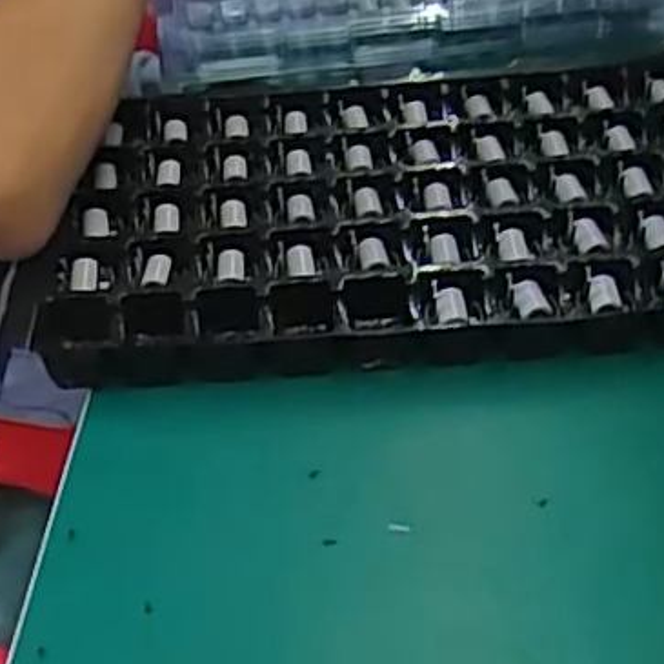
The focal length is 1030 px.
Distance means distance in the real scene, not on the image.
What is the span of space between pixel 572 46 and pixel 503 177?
0.499ft

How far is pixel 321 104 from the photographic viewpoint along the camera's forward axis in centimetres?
54.9

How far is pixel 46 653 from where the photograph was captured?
36.6 cm

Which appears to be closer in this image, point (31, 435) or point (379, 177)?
point (379, 177)

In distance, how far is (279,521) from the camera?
1.306 ft

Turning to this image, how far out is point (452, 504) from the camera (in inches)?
15.60

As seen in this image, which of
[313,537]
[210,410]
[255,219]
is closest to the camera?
[313,537]

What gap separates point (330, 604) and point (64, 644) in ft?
0.312

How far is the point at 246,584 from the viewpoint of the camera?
37.8 cm

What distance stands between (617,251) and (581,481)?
114 millimetres

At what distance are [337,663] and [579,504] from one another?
0.368ft

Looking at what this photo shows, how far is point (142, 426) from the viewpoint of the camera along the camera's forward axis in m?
0.441

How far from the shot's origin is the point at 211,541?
0.393 m

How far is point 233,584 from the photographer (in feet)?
1.241

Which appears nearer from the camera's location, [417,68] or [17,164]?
[17,164]

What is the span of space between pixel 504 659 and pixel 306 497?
0.322 feet

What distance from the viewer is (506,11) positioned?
60.7cm

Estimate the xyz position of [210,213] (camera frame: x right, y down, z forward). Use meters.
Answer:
(-0.059, -0.057, 0.501)

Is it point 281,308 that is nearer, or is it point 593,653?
point 593,653

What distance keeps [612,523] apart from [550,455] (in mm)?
36

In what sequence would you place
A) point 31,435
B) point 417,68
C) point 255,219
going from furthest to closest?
point 31,435, point 417,68, point 255,219

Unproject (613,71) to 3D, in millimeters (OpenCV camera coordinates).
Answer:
(151, -139, 556)

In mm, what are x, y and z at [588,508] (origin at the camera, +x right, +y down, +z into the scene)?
(98, 67, 395)
